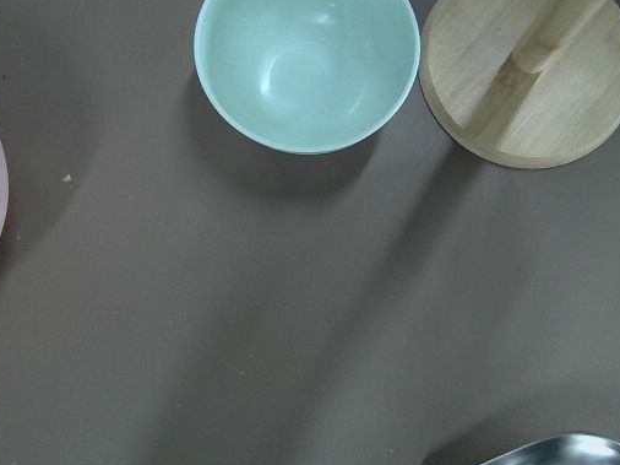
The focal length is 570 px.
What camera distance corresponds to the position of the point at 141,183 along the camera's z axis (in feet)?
1.26

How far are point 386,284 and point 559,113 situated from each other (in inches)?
6.42

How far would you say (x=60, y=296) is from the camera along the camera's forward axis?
14.78 inches

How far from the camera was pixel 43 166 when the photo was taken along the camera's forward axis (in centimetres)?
38.7

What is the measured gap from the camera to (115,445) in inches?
14.27

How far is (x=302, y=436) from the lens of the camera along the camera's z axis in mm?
360

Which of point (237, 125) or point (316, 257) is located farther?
point (316, 257)

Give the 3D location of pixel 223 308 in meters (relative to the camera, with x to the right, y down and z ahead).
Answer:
(-0.056, 0.049, 0.372)

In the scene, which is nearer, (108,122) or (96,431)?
(96,431)

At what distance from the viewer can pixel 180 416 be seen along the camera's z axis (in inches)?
14.31

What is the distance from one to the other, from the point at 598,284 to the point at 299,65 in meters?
0.25

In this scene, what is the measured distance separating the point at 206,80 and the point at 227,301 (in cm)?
14.0

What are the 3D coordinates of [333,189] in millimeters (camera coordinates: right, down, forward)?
(16, -29, 380)

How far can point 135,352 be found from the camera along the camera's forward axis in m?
0.37

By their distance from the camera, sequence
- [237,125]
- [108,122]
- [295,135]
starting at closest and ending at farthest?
[237,125] < [295,135] < [108,122]

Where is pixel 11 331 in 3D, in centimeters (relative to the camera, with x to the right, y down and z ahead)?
(-19.0, 6.3, 37.3)

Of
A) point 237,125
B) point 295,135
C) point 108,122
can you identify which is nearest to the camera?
point 237,125

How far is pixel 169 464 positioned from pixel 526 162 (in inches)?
11.79

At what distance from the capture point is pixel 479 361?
0.36m

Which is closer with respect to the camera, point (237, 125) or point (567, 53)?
point (237, 125)

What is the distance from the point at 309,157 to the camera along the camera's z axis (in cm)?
38.3

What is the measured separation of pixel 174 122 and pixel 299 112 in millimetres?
86

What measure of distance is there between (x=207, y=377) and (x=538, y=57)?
29.3 centimetres
